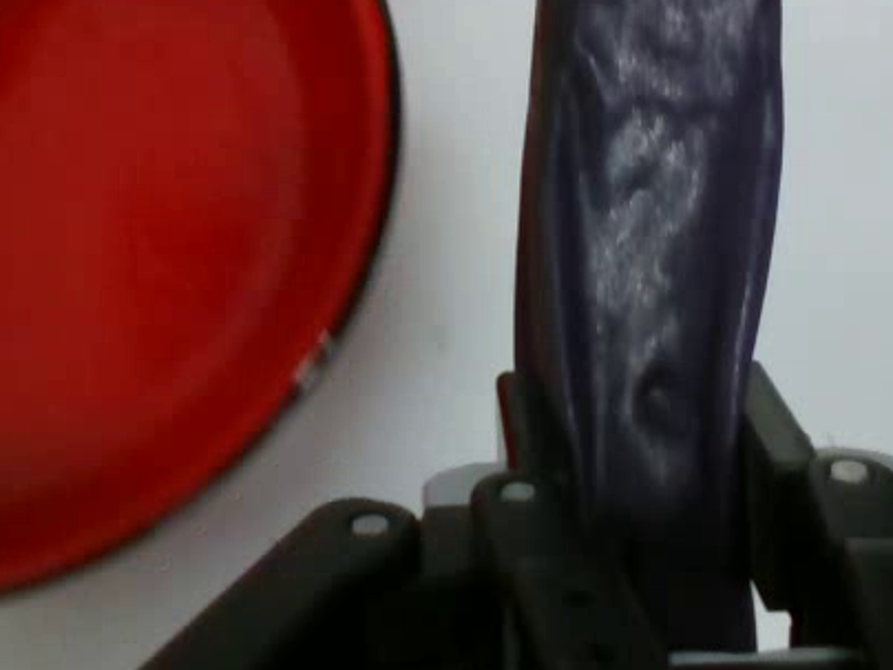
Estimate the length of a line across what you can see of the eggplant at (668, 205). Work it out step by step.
Real size ≈ 3.3 cm
Edges: (522, 193), (775, 215)
Size in pixels = √((775 - 522)² + (215 - 193)²) = 254 px
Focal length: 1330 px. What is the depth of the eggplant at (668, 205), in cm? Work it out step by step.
Depth = focal length × real size / size in pixels = 1330 × 3.3 / 254 = 17.3 cm
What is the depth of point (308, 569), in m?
0.135
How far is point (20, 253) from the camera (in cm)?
36.0
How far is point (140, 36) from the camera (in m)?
0.376
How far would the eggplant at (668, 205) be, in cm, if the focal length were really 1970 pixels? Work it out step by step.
Depth = focal length × real size / size in pixels = 1970 × 3.3 / 254 = 25.6 cm
